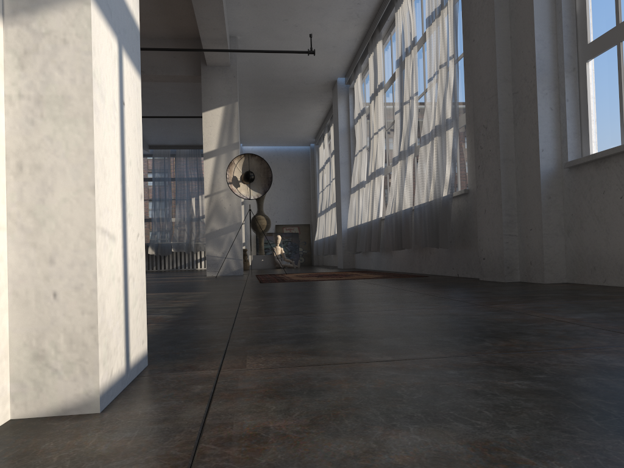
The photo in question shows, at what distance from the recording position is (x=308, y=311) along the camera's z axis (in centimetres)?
246

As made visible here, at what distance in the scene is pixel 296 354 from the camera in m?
1.35

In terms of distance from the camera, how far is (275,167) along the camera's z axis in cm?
1793

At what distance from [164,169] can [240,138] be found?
110 inches

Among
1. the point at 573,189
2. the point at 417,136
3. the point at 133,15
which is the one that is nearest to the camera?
the point at 133,15

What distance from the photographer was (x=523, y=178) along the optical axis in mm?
4184

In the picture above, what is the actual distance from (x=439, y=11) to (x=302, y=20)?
313 cm

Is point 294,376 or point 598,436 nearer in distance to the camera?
point 598,436

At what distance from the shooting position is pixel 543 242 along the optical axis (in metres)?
3.92

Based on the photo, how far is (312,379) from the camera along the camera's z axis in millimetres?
1069

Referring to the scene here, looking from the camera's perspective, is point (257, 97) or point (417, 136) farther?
point (257, 97)

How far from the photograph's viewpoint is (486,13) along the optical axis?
4453 mm

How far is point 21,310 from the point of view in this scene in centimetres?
86

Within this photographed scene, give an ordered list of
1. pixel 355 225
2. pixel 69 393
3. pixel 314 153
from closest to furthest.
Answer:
pixel 69 393 → pixel 355 225 → pixel 314 153

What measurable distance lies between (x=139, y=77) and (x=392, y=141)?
292 inches

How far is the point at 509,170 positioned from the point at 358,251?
558 centimetres

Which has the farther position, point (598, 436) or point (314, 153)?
point (314, 153)

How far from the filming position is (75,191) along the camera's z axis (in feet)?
2.88

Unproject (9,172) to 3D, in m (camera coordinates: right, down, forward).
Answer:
(-0.52, -0.12, 0.86)

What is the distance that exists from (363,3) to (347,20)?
1.91ft

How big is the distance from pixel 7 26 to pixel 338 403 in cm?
81

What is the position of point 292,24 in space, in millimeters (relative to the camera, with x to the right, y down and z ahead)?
(-683, -3521, 8569)

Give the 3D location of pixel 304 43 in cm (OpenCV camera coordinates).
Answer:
(-52, -351, 937)
